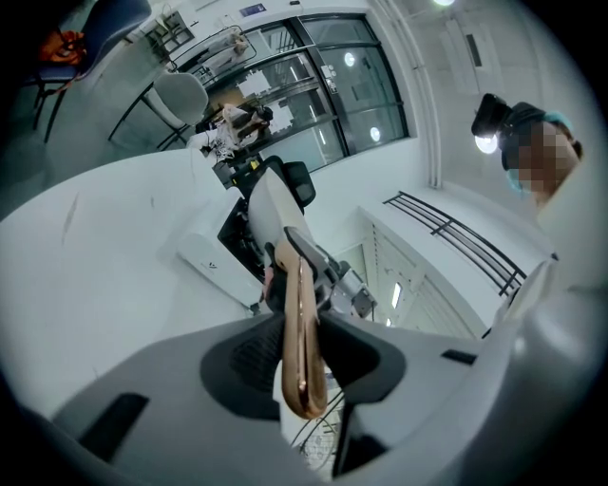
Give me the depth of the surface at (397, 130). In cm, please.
260.0
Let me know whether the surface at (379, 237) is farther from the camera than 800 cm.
no
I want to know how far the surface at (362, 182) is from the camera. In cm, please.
293.8
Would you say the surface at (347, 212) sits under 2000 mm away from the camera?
no
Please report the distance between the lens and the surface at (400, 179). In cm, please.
299.9
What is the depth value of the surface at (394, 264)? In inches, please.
121.5
